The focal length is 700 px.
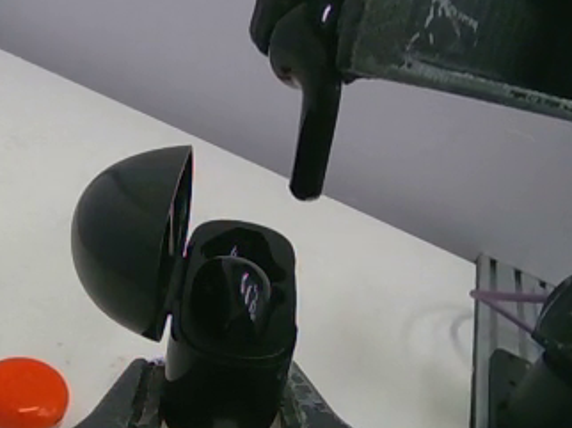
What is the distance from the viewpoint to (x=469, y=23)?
13.0cm

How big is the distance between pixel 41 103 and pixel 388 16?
2.213 ft

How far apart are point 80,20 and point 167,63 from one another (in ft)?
0.386

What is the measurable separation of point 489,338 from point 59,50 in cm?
59.0

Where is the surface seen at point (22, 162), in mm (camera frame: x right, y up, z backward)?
(-232, 45, -602)

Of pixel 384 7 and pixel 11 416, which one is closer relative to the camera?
pixel 384 7

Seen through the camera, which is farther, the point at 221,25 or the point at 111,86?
the point at 111,86

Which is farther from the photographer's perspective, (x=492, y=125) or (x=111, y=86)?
(x=111, y=86)

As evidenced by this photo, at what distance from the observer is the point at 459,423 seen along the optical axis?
50.5cm

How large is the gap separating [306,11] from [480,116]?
68.3cm

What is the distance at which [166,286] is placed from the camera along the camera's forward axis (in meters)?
0.105

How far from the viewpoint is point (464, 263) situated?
0.760 meters

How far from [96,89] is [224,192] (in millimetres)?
263

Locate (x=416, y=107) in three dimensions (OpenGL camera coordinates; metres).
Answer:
(0.138, 0.112, -0.778)

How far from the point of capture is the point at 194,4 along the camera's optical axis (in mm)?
791

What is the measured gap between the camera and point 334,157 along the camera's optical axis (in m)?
0.814

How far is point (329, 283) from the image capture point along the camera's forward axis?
0.614 m

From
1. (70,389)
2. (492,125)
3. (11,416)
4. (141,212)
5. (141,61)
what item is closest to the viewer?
(141,212)

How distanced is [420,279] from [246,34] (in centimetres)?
32.9

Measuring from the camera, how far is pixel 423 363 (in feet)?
1.828

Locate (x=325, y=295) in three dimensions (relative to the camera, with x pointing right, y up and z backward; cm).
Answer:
(3.3, -7.0, -59.3)

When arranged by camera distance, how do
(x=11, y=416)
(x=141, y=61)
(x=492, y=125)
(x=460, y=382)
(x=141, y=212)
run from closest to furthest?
(x=141, y=212), (x=11, y=416), (x=460, y=382), (x=492, y=125), (x=141, y=61)

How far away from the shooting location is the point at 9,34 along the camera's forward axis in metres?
0.854
